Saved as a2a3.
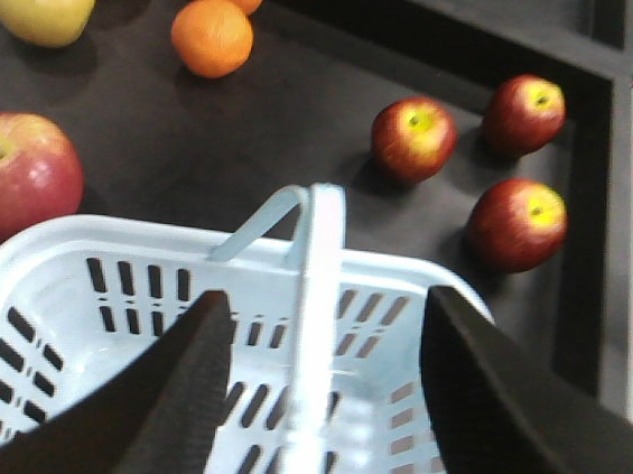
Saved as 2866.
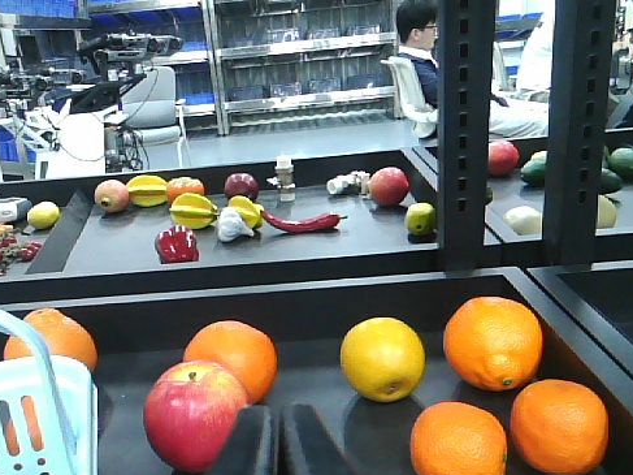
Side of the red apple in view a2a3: right.
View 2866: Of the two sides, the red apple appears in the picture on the left.
